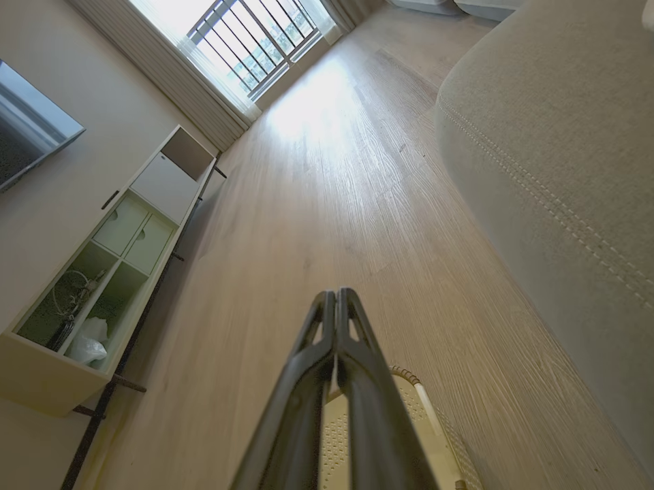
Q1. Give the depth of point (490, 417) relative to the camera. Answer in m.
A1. Approx. 0.47 meters

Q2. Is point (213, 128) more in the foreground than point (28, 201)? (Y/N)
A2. N

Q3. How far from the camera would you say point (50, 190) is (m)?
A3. Approx. 1.75 meters

